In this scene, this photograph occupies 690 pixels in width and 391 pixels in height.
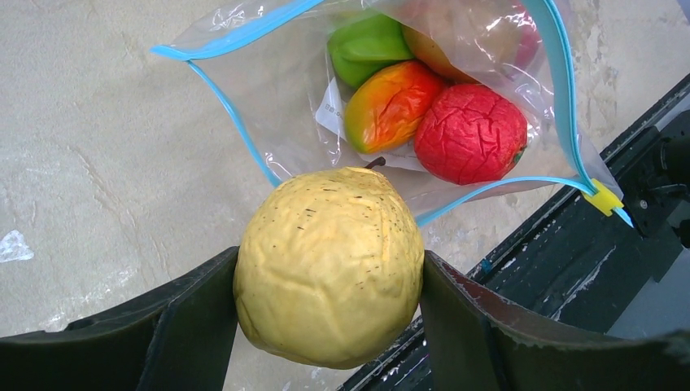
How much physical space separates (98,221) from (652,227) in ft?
1.629

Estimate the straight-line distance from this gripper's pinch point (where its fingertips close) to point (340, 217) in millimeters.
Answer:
38

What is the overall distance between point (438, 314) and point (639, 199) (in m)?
0.382

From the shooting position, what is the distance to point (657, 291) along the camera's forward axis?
356 mm

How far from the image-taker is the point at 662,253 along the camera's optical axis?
36.9 centimetres

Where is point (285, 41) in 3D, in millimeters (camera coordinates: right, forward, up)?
(-49, 265, 117)

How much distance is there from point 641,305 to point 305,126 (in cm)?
36.9

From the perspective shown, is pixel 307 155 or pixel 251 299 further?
pixel 307 155

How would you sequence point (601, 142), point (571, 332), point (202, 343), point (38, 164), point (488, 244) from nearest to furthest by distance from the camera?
point (571, 332) → point (202, 343) → point (38, 164) → point (488, 244) → point (601, 142)

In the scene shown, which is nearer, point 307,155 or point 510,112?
point 510,112

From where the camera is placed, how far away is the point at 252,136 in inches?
9.60

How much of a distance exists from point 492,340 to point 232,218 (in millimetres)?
191

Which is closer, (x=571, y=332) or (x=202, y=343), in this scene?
(x=571, y=332)

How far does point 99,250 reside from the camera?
7.93 inches

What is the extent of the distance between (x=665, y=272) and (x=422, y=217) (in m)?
0.298

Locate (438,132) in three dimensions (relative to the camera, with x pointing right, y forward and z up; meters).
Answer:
(0.056, 0.222, 0.041)

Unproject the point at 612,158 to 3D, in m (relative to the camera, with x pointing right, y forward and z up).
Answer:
(0.287, 0.379, 0.042)

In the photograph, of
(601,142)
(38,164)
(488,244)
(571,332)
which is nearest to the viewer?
(571,332)

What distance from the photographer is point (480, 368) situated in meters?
0.078

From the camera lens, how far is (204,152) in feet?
0.759

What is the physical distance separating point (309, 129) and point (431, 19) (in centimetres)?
10.9

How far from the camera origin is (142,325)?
0.072 metres

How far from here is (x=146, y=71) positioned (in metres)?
0.227

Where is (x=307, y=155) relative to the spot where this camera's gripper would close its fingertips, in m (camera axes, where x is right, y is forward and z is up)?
(-0.024, 0.108, 0.055)

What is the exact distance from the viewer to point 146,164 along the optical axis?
218 mm

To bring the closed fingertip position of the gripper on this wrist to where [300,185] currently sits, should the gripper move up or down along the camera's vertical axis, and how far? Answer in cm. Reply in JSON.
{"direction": "up", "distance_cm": 2.9}

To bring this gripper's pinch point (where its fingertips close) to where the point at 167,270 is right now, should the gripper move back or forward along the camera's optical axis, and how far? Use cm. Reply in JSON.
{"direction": "forward", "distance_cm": 6.4}
